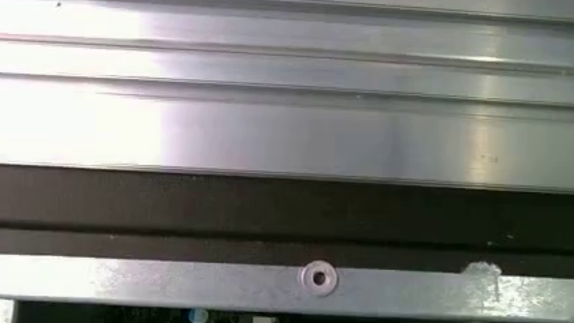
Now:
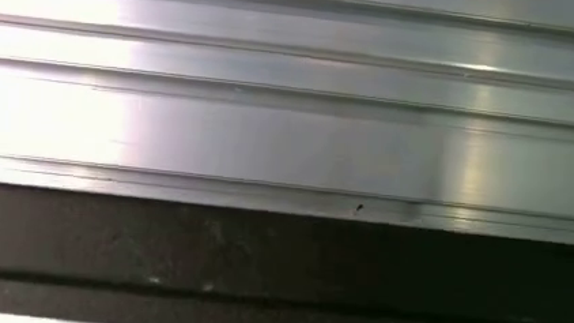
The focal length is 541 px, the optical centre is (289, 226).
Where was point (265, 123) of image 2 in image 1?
[389, 126]
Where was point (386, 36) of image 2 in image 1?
[496, 42]
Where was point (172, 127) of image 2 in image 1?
[307, 134]
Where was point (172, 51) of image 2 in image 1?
[305, 65]
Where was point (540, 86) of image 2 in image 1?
out of view
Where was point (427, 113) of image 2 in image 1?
[531, 109]
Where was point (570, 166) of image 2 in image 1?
out of view
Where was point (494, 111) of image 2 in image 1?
out of view
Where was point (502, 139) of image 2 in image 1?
out of view
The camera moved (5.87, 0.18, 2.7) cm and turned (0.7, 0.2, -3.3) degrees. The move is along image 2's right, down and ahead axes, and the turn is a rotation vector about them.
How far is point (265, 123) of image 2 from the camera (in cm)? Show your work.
In image 1: (389, 126)
Lens distortion: small
Without the rotation = (389, 126) rotated by (-0.7, -0.2, 3.3) degrees = (392, 139)
Disparity in x = 392 - 265 = 127 px
Pixels from centre = 392 - 289 = 103 px
Depth = (focal length * move right - pixels from centre * move ahead) / disparity = (541 * 5.87 - 103 * 2.7) / 127 = (3175.67 - 278.1) / 127 = 2897.57 / 127 = 22.8 cm
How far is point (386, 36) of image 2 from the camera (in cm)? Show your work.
In image 1: (496, 42)
Lens distortion: small
Without the rotation = (496, 42) rotated by (-0.7, -0.2, 3.3) degrees = (503, 62)
Disparity in x = 503 - 386 = 117 px
Pixels from centre = 503 - 289 = 214 px
Depth = (focal length * move right - pixels from centre * move ahead) / disparity = (541 * 5.87 - 214 * 2.7) / 117 = (3175.67 - 577.8) / 117 = 2597.87 / 117 = 22.2 cm
